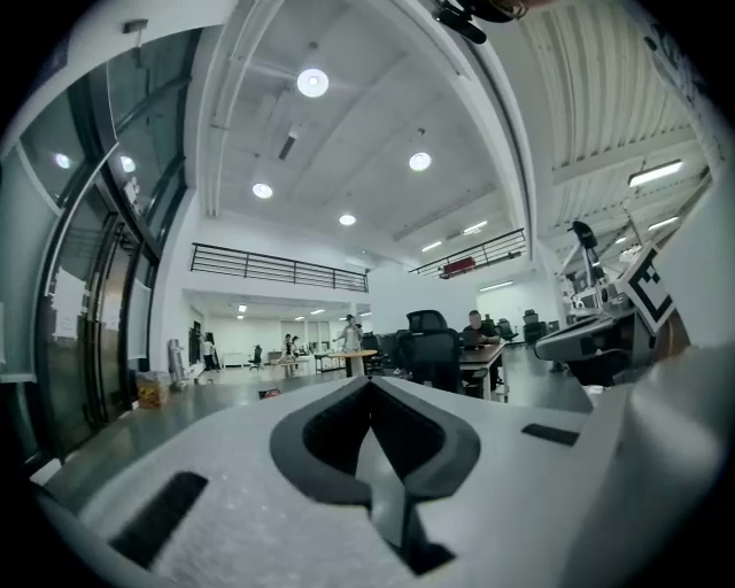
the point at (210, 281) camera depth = 359 cm
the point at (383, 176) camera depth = 518 cm
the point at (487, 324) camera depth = 242 cm
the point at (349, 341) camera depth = 399 cm
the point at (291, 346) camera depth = 573 cm
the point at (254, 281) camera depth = 443 cm
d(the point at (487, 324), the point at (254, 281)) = 557 cm
